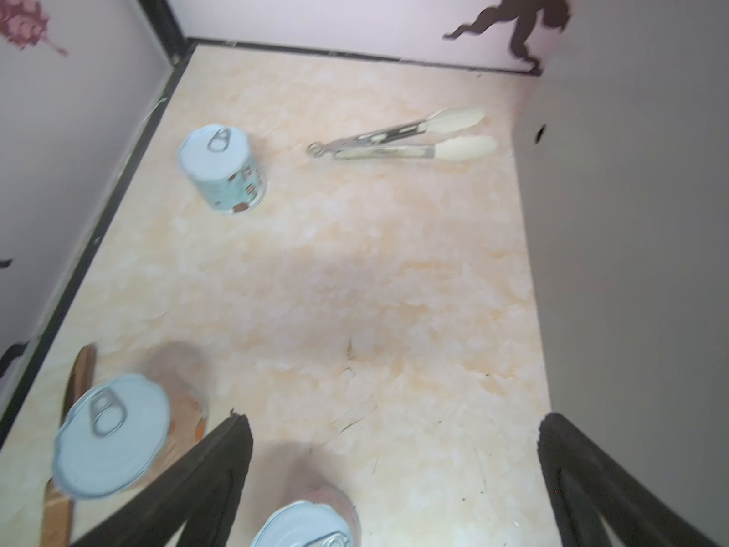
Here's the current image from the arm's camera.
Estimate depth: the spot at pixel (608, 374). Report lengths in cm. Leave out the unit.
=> 22.4
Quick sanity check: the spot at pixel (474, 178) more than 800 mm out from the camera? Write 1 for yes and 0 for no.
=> 0
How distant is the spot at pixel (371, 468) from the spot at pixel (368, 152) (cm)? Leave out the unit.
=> 34.1
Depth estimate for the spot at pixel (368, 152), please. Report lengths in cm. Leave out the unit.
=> 40.9
